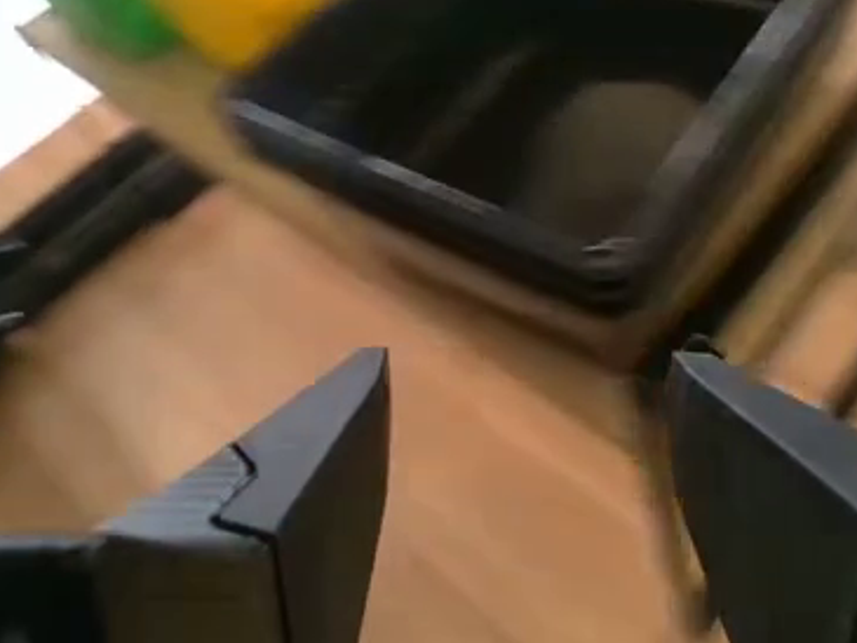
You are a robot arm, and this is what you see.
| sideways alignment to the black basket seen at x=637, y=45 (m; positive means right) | 0.046 |
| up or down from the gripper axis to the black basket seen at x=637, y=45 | up |
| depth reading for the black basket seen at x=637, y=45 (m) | 0.247 |
